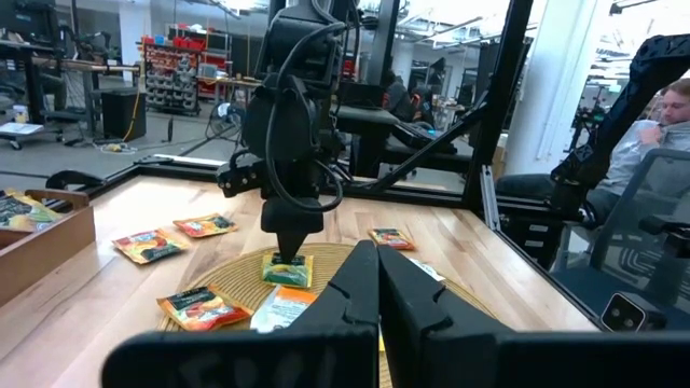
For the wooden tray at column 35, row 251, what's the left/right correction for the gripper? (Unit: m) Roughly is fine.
Left 0.34 meters.

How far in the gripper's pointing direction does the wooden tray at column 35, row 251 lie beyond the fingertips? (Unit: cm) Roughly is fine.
23 centimeters.

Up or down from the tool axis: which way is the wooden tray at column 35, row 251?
Down.

